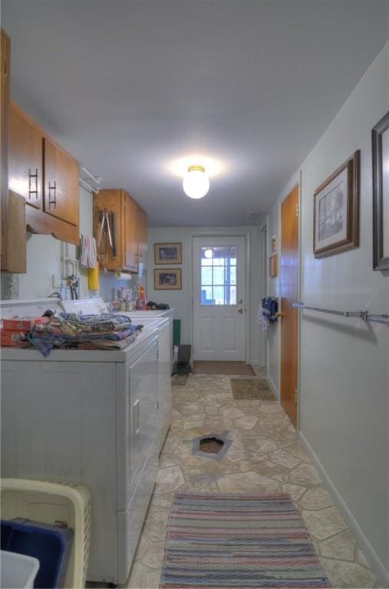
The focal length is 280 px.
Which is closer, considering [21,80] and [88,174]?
[21,80]

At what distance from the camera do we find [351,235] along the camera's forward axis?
142cm

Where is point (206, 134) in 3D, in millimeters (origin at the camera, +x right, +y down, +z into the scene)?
(78, -1014, 1802)

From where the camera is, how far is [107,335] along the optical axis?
120 cm

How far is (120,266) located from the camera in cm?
278

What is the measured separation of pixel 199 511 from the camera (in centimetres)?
157

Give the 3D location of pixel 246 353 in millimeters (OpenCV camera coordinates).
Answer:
(850, 969, 4633)

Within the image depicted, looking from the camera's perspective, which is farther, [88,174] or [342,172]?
[88,174]

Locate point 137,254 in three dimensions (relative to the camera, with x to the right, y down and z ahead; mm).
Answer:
(-668, -474, 3344)

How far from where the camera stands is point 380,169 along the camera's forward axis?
117cm

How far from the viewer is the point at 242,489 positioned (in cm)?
176

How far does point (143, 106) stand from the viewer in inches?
60.3

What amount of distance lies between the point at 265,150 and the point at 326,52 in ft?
2.82

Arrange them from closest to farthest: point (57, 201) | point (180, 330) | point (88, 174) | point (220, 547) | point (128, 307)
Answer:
1. point (220, 547)
2. point (57, 201)
3. point (88, 174)
4. point (128, 307)
5. point (180, 330)

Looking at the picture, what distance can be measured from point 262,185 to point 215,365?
282 cm

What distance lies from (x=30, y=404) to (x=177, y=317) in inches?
143

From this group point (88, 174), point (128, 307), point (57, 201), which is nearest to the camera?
point (57, 201)

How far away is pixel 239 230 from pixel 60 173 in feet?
10.7

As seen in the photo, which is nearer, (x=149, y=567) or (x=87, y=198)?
(x=149, y=567)

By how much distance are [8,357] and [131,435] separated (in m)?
0.60

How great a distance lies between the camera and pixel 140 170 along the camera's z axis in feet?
7.81

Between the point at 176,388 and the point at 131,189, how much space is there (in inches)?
93.2

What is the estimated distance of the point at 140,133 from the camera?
70.6 inches
